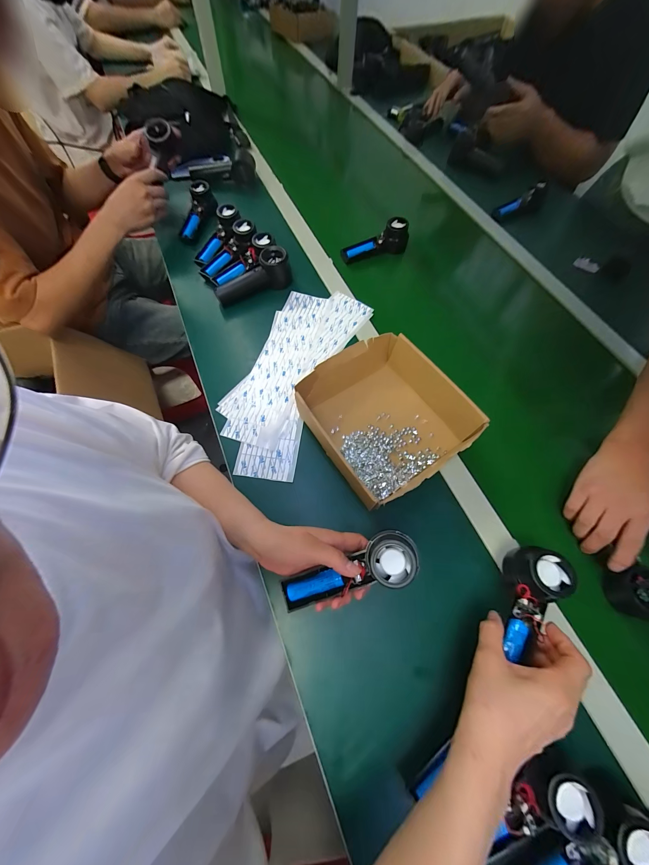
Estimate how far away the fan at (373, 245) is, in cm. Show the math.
Edges: (345, 264), (408, 224)
Actual size: about 17.1 cm
Size in the image = sqrt((408 - 345)^2 + (264 - 224)^2) = 75 px
Focal length: about 290 px
Distance = focal length * actual size / size in the image = 290 * 17.1 / 75 = 66.1 cm
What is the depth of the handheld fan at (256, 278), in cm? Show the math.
Edges: (215, 290), (290, 266)
Actual size: about 16.0 cm
Size in the image = sqrt((290 - 215)^2 + (290 - 266)^2) = 79 px
Distance = focal length * actual size / size in the image = 290 * 16.0 / 79 = 58.7 cm
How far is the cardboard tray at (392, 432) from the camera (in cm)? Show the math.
Edges: (339, 352), (431, 477)
Actual size: about 24.4 cm
Size in the image = sqrt((431 - 339)^2 + (477 - 352)^2) = 155 px
Distance = focal length * actual size / size in the image = 290 * 24.4 / 155 = 45.7 cm
